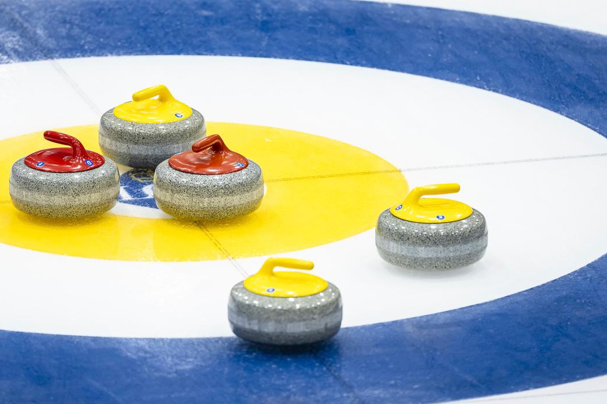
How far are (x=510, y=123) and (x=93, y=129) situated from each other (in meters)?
3.17

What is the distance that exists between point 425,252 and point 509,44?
9.61 metres

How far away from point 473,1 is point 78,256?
11626mm

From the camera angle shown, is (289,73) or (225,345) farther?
(289,73)

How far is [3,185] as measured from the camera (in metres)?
16.0

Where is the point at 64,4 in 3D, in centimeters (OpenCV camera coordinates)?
(-222, -183, 2361)

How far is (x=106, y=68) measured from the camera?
21.4m

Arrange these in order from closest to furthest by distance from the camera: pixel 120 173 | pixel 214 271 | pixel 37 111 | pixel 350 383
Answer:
pixel 350 383 < pixel 214 271 < pixel 120 173 < pixel 37 111

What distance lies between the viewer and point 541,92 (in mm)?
20553

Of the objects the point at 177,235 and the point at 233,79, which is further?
the point at 233,79

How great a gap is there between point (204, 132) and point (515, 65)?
5880 millimetres

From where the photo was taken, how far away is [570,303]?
41.8 ft

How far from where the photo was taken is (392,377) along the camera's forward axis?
1118 cm

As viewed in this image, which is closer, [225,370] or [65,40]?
[225,370]

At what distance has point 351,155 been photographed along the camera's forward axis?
17.5m

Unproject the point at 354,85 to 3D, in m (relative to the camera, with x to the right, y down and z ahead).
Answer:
(0.42, -0.96, 20.90)

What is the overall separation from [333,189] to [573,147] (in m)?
2.65

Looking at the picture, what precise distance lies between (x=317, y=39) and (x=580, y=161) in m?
5.88

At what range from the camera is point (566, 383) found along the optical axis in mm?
11121

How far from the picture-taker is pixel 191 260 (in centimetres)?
1377

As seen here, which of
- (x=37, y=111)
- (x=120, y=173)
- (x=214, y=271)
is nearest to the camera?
(x=214, y=271)

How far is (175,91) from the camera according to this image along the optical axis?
20359 millimetres

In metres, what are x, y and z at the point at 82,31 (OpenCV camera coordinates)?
(-1.98, -1.53, 22.75)
